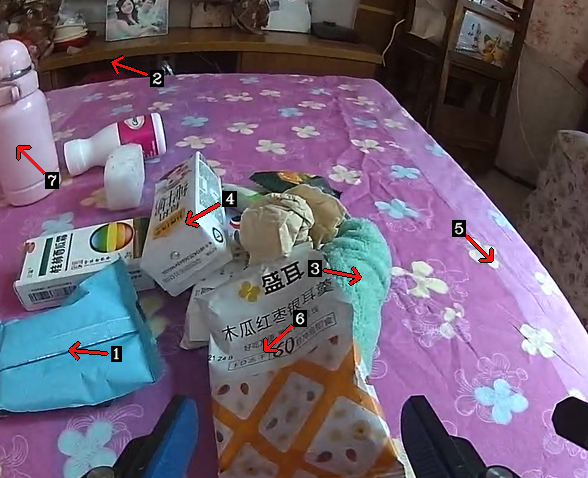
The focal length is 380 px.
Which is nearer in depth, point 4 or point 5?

Point 4

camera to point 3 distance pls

21.3 centimeters

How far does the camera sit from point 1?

17.8 centimeters

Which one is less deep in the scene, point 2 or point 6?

Point 6

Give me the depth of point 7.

28.1 centimeters

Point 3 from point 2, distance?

144.3 centimeters

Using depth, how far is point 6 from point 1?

11.2 centimeters

